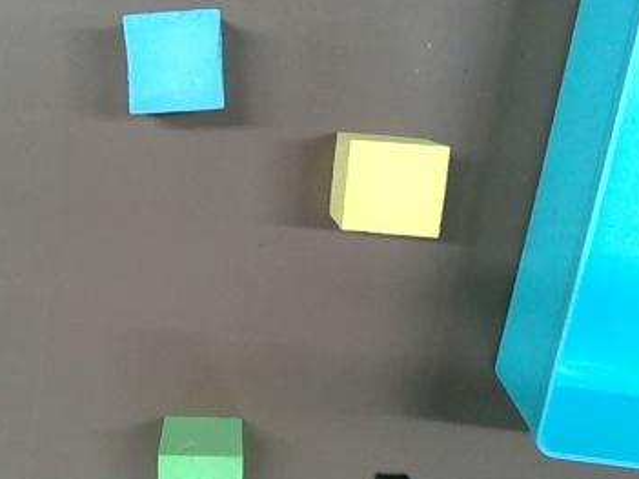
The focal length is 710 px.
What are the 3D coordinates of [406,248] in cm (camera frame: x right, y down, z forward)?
(6.3, 0.7, 53.6)

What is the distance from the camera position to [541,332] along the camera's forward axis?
19.11 inches

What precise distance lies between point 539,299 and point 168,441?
10.97 inches

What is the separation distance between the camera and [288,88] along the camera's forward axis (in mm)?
499

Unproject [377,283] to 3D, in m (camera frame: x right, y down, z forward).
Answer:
(0.042, 0.033, 0.540)

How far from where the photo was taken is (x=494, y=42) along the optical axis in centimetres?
51.0

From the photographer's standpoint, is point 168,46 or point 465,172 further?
point 465,172

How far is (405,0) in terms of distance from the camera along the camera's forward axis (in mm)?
496

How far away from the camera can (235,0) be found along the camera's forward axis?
0.481 metres

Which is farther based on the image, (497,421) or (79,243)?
(497,421)

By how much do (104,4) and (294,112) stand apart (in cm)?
15.2

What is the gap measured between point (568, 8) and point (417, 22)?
0.344ft

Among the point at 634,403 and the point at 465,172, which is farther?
the point at 634,403

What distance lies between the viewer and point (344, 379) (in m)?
0.554

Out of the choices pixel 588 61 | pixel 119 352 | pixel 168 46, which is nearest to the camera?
pixel 168 46

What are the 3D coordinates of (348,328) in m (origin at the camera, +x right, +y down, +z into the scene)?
(0.021, 0.068, 0.545)

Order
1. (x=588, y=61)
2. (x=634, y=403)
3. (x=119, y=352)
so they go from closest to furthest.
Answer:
(x=588, y=61) < (x=119, y=352) < (x=634, y=403)

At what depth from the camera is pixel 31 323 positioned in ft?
1.682

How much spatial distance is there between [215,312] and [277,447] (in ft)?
0.402

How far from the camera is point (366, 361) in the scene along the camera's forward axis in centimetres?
55.3

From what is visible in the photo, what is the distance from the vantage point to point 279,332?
53.9cm

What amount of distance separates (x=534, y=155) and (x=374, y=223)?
0.148 meters

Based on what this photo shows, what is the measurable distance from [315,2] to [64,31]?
0.577 ft
